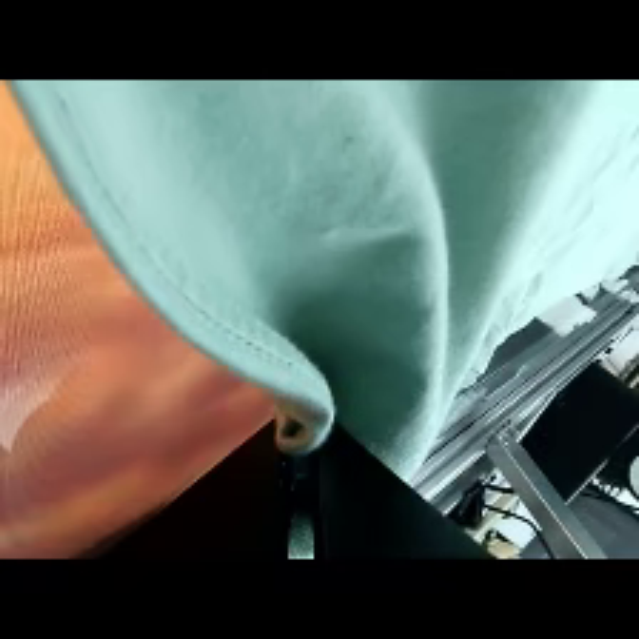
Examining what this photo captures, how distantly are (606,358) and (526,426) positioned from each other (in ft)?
0.468

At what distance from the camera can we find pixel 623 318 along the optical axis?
76.1cm

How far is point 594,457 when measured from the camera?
641 millimetres

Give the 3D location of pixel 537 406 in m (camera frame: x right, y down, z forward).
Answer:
(0.214, 0.068, 0.612)

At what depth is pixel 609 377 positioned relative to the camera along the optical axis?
2.174ft

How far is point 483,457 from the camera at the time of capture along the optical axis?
21.43 inches

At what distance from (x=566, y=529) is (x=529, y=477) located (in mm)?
45

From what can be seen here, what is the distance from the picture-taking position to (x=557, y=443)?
66.6 cm

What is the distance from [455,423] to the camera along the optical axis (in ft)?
1.752

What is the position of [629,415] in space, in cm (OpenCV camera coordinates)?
(30.6, 7.8, 63.4)

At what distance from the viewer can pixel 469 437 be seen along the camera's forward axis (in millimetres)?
533

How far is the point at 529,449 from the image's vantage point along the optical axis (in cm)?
69.1

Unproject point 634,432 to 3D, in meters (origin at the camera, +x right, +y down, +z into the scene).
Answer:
(0.310, 0.094, 0.630)

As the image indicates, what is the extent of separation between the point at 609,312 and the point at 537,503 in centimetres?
32.2

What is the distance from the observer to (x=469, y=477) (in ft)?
2.099
